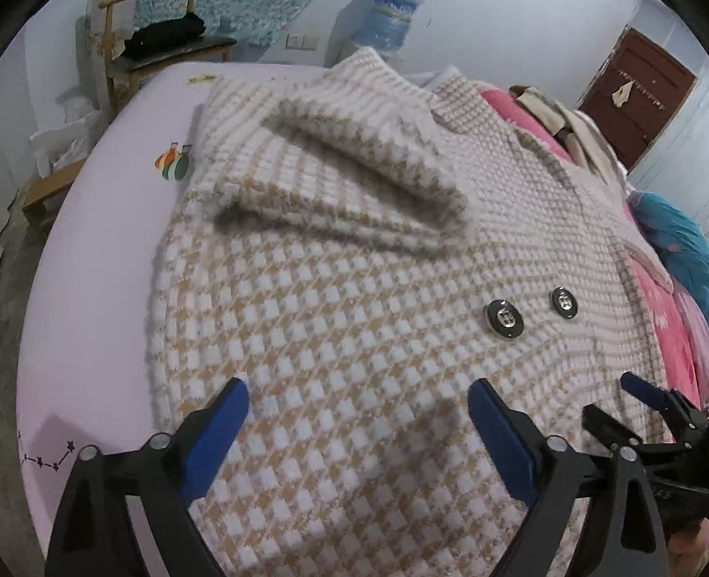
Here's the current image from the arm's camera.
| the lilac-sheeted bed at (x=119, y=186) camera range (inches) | 6.3 |
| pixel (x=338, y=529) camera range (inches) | 3.6 |
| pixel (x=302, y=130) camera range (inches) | 7.6 |
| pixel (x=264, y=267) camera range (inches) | 5.7 |
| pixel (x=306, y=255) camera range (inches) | 6.1 |
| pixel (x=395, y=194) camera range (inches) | 7.1 |
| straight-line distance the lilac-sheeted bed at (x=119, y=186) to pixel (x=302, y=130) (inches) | 6.0 |
